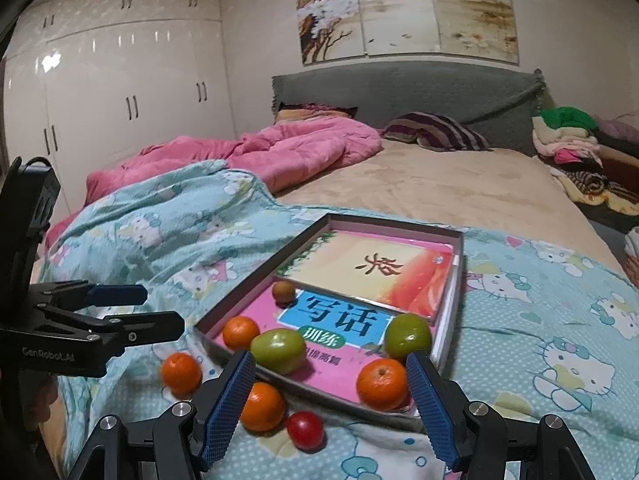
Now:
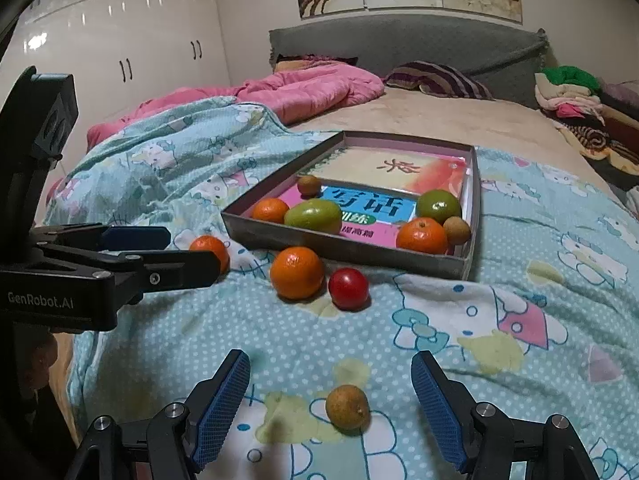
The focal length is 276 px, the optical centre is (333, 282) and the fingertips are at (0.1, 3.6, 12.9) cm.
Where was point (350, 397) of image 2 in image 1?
out of view
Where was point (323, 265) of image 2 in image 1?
[285, 401]
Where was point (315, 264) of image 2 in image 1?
[276, 404]
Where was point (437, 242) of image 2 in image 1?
[394, 393]
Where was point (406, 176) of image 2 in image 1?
[385, 280]
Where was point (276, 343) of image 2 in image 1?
[237, 477]
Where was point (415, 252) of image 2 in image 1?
[368, 409]
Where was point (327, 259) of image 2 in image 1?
[289, 394]
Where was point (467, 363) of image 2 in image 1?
out of view
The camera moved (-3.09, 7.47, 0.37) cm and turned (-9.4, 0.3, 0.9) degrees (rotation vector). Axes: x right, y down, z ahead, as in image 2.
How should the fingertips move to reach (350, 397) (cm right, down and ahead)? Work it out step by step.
In image 1: out of view, so can't triangulate
Depth: about 13.4 cm
Right of the camera: about 0.9 cm
Down from the camera: about 6.0 cm
From the fingertips = (right, down, depth) - fingertips = (0.9, 6.0, 13.4) - (0.1, 3.6, 12.9) = (0.8, 2.4, 0.5) cm
Between the fingers? no
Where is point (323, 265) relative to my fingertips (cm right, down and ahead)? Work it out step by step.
In image 1: (285, 401)
Lens distortion: too large to triangulate
Depth: about 20.9 cm
Right of the camera = (x - centre x) * depth / focal length = (323 - 333) * 20.9 / 276 = -0.8 cm
Down from the camera = (y - centre y) * depth / focal length = (265 - 282) * 20.9 / 276 = -1.3 cm
From the fingertips = (right, down, depth) - fingertips = (-0.8, -1.3, 20.9) - (0.1, 3.6, 12.9) = (-0.9, -4.9, 8.0) cm
Between the fingers? no
